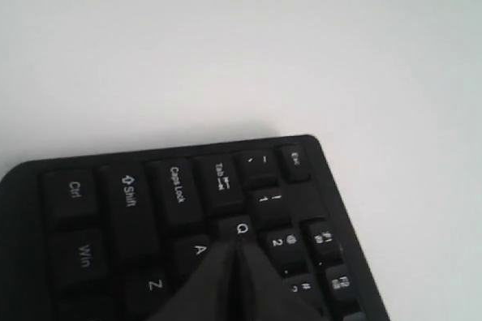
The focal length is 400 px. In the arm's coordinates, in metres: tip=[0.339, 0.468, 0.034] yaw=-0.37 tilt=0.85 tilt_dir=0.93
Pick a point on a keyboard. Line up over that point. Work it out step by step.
Keyboard: at (101, 235)
Where the gripper would land: (195, 309)
Error right in the image ≈ -0.040 m
Error up in the image ≈ 0.021 m
Image right, in the arm's axes = (cos(yaw), sin(yaw)) = (cos(-0.37), sin(-0.37)) = (0.932, -0.362)
Image up, in the arm's axes = (-sin(yaw), cos(yaw)) = (0.362, 0.932)
Move = error right × image right + error up × image up = -0.040 × (0.932, -0.362) + 0.021 × (0.362, 0.932) = (-0.030, 0.034) m
Goal = tip + move = (0.339, 0.468) + (-0.030, 0.034) = (0.309, 0.502) m
Distance to move = √((-0.030)² + 0.034²) = 0.045 m
Lined up already (within 0.02 m)? 0.045 ≥ 0.02, so no
